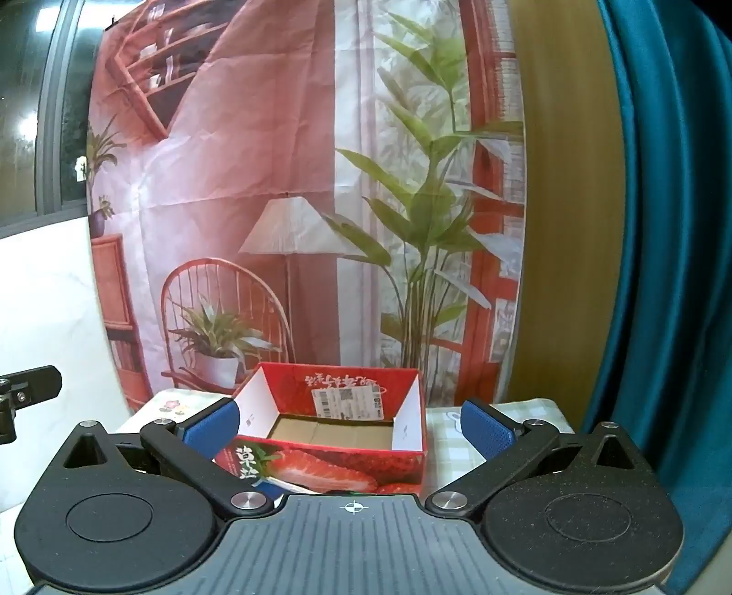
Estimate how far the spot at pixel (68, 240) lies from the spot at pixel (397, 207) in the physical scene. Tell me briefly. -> Straight line: 1180 mm.
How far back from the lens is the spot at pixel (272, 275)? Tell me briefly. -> 764 mm or so.
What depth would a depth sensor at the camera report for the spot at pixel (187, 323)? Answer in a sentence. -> It's roughly 870 mm from the lens.
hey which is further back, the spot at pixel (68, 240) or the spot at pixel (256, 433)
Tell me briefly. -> Farther: the spot at pixel (68, 240)
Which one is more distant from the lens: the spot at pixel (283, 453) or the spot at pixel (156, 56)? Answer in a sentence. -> The spot at pixel (156, 56) is more distant.
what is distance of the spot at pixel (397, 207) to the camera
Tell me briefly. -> Close to 676 mm.
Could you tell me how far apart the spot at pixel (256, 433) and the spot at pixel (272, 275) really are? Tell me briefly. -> 357 mm
